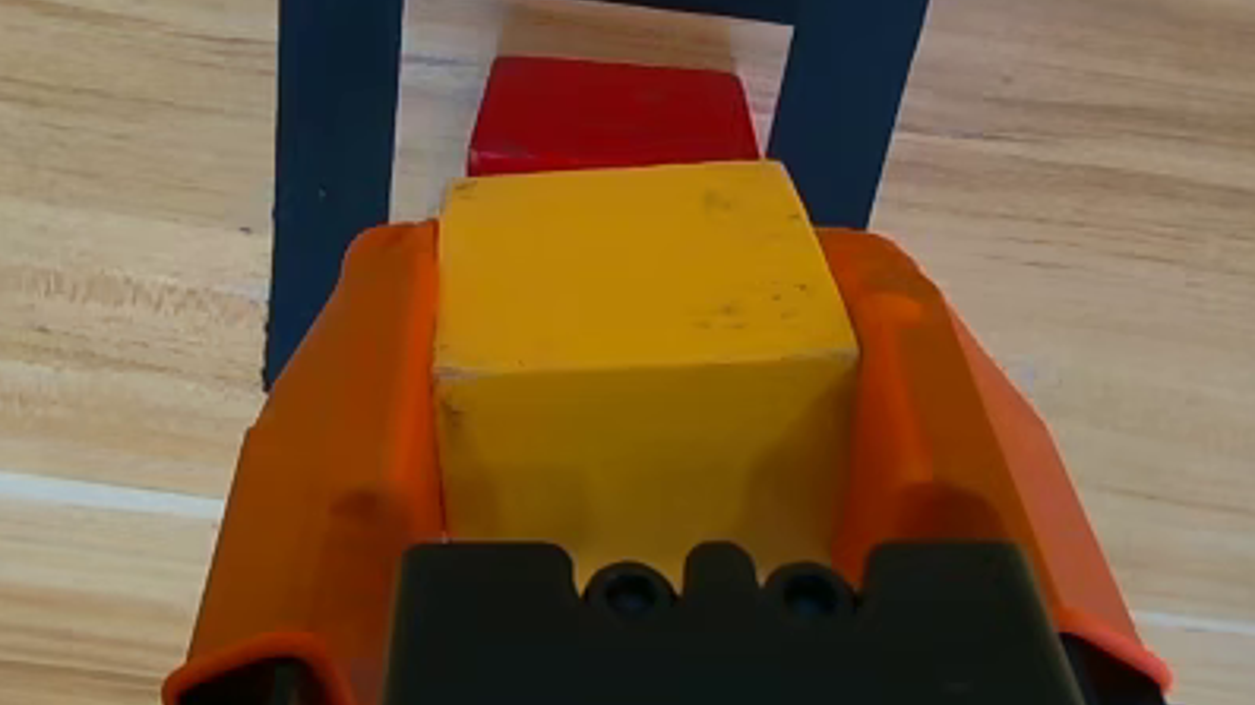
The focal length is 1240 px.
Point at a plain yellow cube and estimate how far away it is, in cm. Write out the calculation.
Position in the image: (646, 333)
Endpoints: (436, 383), (856, 361)
Apparent size = √((856 - 436)² + (383 - 361)²) = 421 px
Physical size ≈ 3.9 cm
Distance = focal length · physical size / apparent size = 1240 · 3.9 / 421 = 11.5 cm
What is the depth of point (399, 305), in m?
0.119
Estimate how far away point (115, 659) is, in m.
0.262
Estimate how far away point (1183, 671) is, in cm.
25.6
